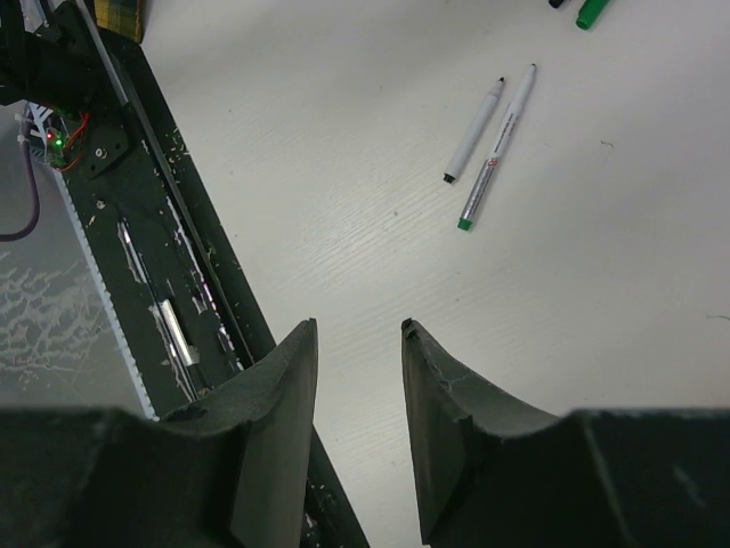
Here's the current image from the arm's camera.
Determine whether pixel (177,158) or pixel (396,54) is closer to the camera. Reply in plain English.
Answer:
The closer one is pixel (396,54).
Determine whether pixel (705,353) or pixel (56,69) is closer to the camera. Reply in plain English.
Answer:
The closer one is pixel (705,353).
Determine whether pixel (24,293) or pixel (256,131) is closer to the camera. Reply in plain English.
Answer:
The closer one is pixel (256,131).
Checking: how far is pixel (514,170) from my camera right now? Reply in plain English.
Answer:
Close to 330 mm.
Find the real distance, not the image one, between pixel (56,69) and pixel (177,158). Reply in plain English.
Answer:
About 135 mm.
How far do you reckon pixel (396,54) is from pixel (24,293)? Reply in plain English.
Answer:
Roughly 487 mm.
